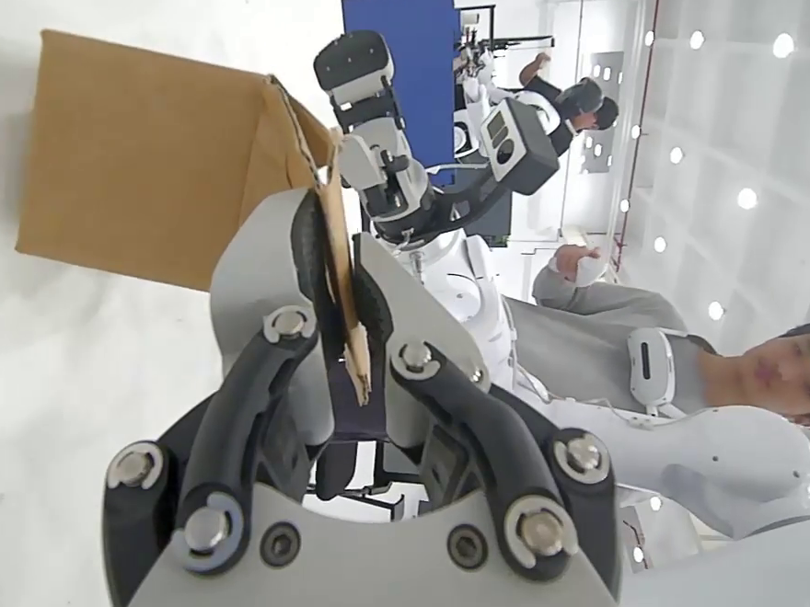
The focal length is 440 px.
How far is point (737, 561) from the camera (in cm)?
33.2
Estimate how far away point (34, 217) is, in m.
0.16
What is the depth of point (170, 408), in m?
0.27
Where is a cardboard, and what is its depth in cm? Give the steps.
Location: (152, 155)
Edges: (174, 283), (266, 76)
Apparent size = √((266 − 174)² + (283 − 76)²) = 227 px
Real size ≈ 8.5 cm
Depth = focal length × real size / apparent size = 440 × 8.5 / 227 = 16.5 cm
